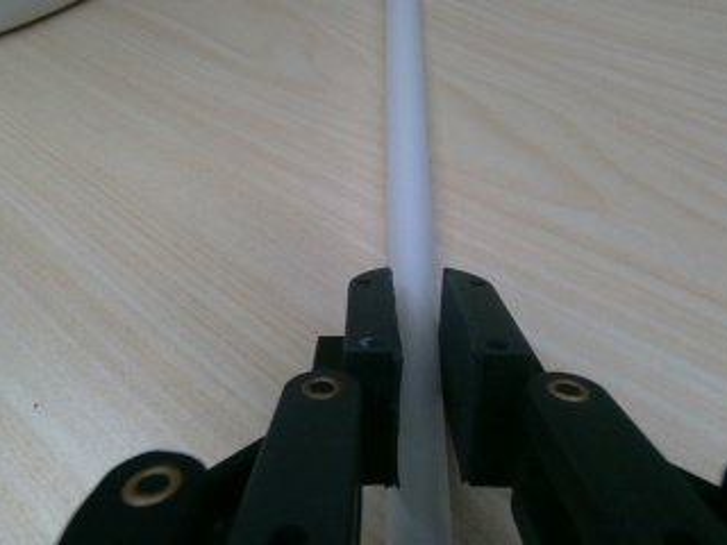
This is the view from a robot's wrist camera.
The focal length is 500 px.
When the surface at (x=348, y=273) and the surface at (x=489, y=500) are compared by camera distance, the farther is the surface at (x=348, y=273).
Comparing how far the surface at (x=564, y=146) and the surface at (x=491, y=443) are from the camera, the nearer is the surface at (x=491, y=443).
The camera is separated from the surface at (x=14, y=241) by 13.4 cm.
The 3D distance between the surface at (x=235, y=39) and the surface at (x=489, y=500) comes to 17.2 cm.
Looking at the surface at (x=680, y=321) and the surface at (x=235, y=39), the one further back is the surface at (x=235, y=39).
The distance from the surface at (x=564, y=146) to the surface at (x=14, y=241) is 16.0 cm.
